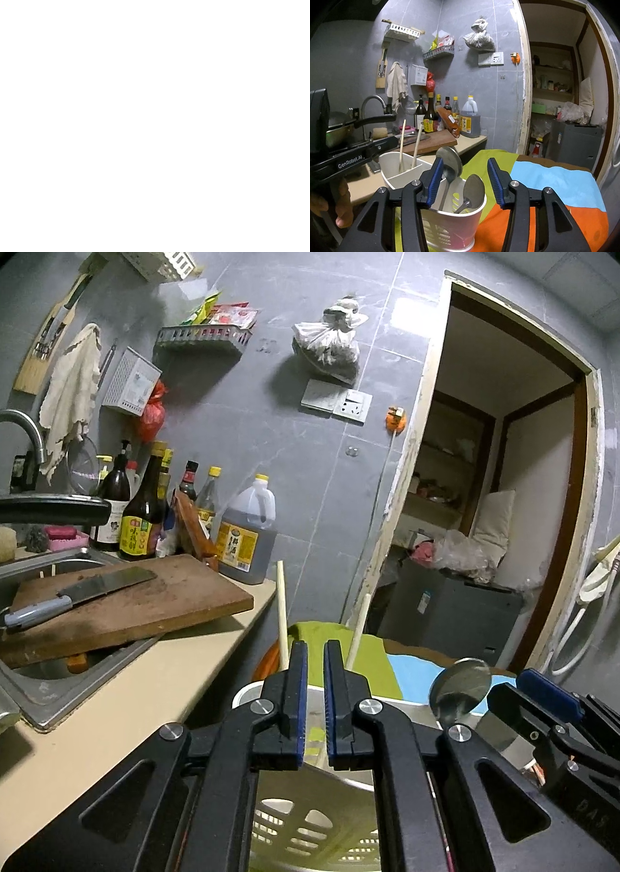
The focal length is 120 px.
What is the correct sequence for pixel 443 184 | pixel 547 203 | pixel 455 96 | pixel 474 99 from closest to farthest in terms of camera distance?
pixel 547 203
pixel 443 184
pixel 474 99
pixel 455 96

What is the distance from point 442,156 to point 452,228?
87mm

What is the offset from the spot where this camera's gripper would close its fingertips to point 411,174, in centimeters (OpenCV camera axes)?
(-8.7, 3.8, 4.5)

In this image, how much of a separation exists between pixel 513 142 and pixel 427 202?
69.7 cm

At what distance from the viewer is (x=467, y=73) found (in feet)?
2.500

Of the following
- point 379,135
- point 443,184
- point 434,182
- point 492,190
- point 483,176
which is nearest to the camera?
point 434,182

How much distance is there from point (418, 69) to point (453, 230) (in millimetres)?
917

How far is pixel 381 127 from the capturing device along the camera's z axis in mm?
615

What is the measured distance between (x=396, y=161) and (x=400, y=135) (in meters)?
0.586

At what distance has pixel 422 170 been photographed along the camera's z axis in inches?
7.35

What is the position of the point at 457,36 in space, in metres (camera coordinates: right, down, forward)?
(-0.052, -0.742, 0.743)

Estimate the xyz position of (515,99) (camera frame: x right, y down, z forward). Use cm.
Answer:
(30.0, -17.4, 62.8)

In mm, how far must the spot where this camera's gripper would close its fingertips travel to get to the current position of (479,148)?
689

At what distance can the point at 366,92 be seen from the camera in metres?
0.525

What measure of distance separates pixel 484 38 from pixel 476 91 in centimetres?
35.9

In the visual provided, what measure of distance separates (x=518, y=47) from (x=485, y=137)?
0.624 metres

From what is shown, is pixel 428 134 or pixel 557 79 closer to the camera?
pixel 428 134

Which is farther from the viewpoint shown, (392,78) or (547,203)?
(392,78)

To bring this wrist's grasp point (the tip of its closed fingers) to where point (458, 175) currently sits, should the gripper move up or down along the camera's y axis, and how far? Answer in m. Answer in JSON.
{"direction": "down", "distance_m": 0.020}

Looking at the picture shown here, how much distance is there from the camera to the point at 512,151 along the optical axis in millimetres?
691

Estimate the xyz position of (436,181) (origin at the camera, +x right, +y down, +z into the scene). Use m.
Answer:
(-0.021, 0.041, 0.086)

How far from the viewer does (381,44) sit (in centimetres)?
50.0

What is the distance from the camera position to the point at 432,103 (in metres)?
0.740

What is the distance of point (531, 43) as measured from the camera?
136.7 centimetres

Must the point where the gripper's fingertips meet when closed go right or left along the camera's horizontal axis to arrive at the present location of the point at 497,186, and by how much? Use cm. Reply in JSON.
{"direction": "right", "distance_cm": 2.3}

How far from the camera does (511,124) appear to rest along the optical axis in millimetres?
669
